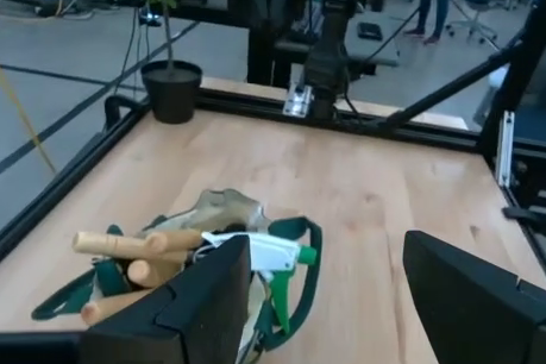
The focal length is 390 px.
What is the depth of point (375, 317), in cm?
46.8
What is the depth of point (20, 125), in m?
2.364
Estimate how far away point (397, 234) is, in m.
0.597
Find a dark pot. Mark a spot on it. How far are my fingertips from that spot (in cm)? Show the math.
Where the fingertips would meet: at (324, 246), depth: about 11.0 cm
Dark pot: at (173, 89), depth: about 74.5 cm
Ahead = object depth - fingertip depth = 74.5 - 11.0 = 63.5 cm
Right of the fingertips: about -23.4 cm
Down from the fingertips: about -19.2 cm
Distance = sqrt(ahead^2 + right^2 + down^2) = sqrt(63.5^2 + (-23.4)^2 + (-19.2)^2) = 70.3 cm
